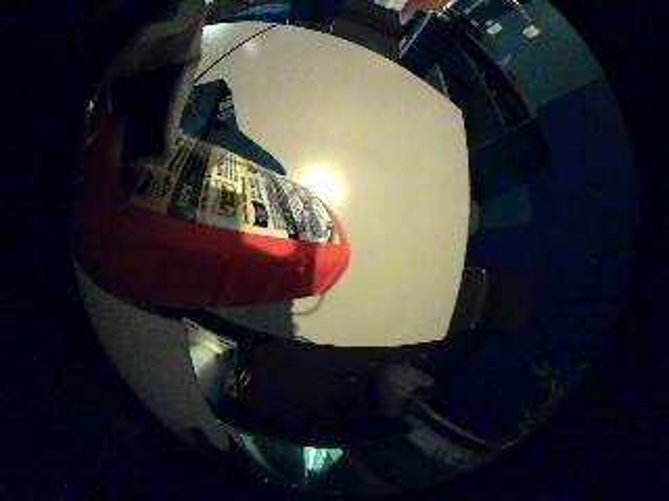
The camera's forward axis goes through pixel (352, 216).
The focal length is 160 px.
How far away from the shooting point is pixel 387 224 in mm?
298

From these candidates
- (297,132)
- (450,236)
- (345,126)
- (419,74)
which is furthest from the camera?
(419,74)

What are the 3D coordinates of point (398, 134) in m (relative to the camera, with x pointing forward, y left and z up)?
(0.353, -0.108, 0.186)

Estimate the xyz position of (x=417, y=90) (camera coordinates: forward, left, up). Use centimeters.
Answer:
(43.4, -21.8, 41.6)

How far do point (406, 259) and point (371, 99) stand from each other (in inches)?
15.50

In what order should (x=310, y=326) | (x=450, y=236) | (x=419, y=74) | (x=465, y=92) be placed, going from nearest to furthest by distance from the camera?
(x=310, y=326), (x=450, y=236), (x=465, y=92), (x=419, y=74)

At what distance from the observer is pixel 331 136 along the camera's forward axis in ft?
0.954

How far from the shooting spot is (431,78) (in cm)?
136.6

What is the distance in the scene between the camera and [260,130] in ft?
0.803

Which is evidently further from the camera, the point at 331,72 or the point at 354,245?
the point at 331,72

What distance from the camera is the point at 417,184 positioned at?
13.46 inches

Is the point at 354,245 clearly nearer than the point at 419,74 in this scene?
Yes

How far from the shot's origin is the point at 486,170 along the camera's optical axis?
3.227ft

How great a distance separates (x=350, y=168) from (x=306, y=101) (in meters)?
0.182

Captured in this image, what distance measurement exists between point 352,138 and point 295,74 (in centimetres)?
23.6

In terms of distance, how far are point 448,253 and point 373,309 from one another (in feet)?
0.746

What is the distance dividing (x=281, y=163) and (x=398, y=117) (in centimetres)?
31.4

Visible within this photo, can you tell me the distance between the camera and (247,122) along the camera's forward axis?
0.238m

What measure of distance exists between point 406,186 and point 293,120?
272 mm

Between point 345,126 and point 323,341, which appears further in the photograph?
point 345,126

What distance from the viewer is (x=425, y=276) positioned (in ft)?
1.012

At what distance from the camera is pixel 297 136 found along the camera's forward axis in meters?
0.268

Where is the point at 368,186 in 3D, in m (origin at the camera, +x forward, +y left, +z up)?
(0.298, -0.029, 0.046)
